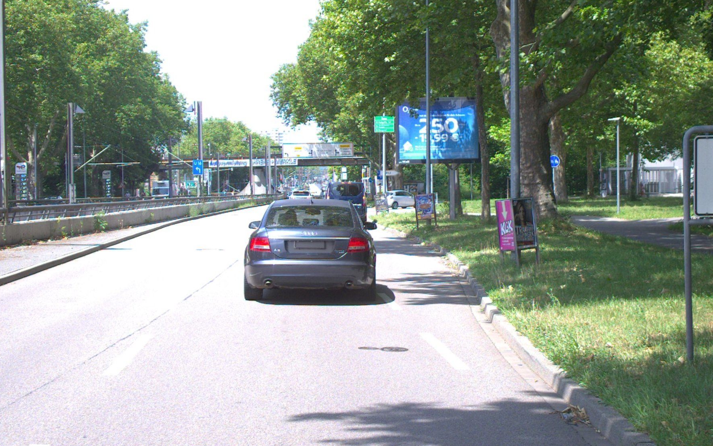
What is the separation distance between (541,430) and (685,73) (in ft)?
190

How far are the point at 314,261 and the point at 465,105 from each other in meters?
41.7

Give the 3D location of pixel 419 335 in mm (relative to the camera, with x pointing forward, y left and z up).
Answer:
(15214, -695, -1233)

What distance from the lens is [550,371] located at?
1149 centimetres

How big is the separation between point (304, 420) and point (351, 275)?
8.55 m

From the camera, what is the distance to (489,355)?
13.3m

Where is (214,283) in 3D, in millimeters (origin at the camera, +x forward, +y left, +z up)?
(23251, 2398, -1027)

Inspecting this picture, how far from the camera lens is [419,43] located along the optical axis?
50548mm

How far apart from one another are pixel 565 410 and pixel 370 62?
41774mm

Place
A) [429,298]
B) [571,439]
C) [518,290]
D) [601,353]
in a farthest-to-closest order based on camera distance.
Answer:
[429,298], [518,290], [601,353], [571,439]

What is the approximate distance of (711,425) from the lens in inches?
324

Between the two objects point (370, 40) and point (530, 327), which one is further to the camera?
point (370, 40)

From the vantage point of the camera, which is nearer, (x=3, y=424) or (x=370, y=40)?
(x=3, y=424)

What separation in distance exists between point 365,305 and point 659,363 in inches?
339

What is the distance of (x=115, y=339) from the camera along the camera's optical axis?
14411 mm

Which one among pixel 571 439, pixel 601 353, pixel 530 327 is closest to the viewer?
pixel 571 439

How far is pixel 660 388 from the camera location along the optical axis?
30.6 feet

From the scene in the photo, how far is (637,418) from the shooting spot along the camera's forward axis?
851 centimetres

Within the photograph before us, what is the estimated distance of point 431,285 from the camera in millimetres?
23540

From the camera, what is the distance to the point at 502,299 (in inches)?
729

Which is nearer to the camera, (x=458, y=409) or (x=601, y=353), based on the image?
(x=458, y=409)

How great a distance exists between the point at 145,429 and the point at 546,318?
22.8ft

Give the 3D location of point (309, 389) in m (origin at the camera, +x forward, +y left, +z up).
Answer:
(10.94, 0.37, -1.32)
